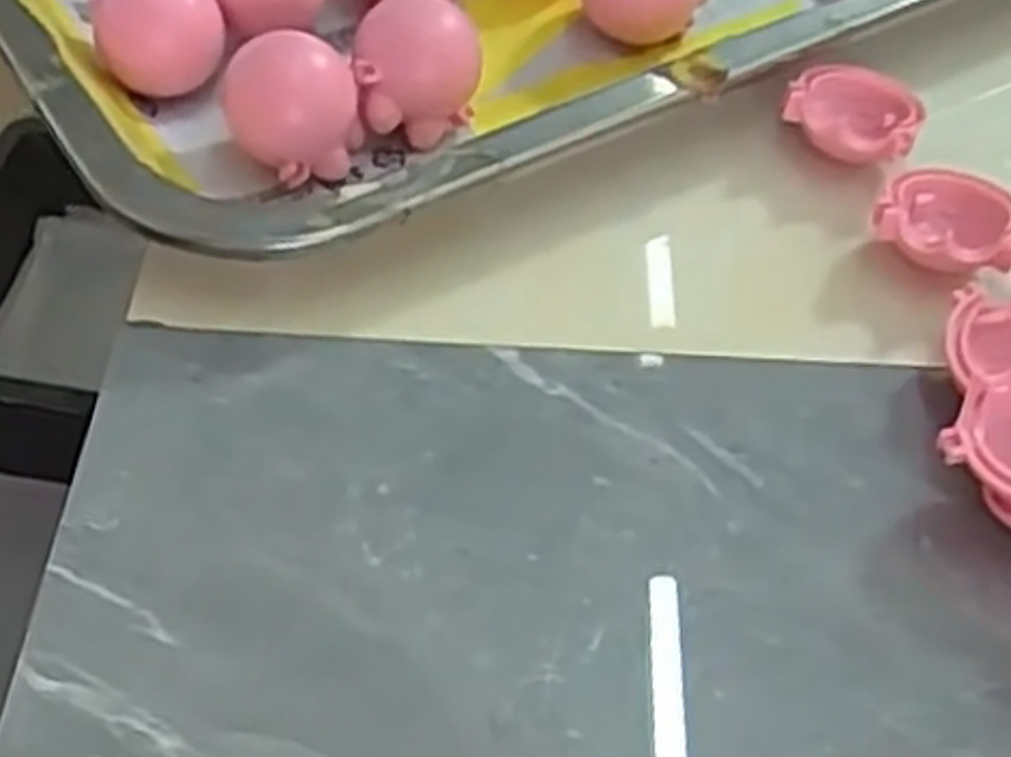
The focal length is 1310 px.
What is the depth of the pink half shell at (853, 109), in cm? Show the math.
Edge pixels: (781, 114), (924, 114)
Physical size ≈ 3.3 cm
Apparent size = 924 - 781 = 143 px
Distance = focal length × physical size / apparent size = 1310 × 3.3 / 143 = 30.2 cm
